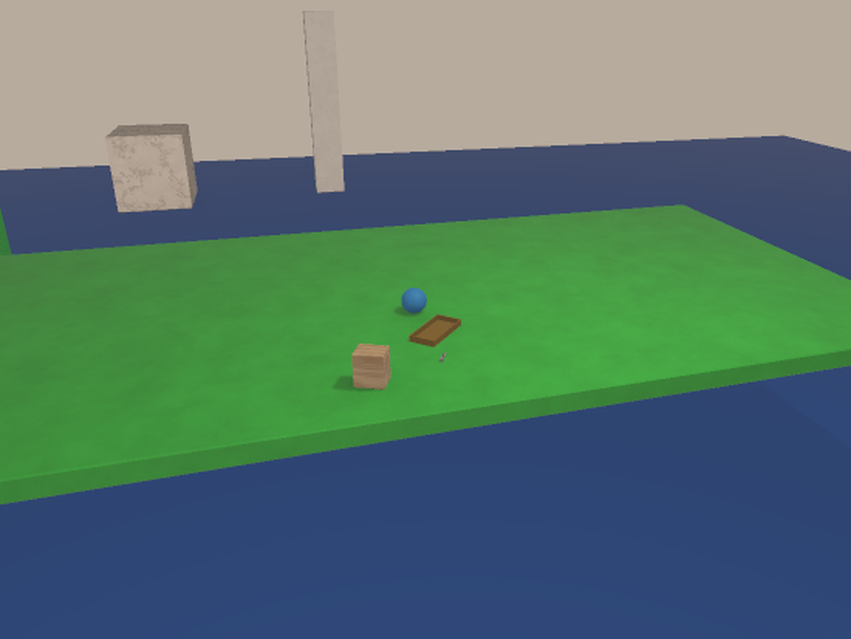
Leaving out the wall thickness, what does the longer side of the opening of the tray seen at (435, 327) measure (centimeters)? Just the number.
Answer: 7.9
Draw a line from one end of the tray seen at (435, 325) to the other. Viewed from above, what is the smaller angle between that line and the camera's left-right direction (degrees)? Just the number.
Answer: 60
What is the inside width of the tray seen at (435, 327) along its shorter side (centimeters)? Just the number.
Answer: 3.7
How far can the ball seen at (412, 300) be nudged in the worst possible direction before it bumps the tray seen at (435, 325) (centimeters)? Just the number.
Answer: 2.9
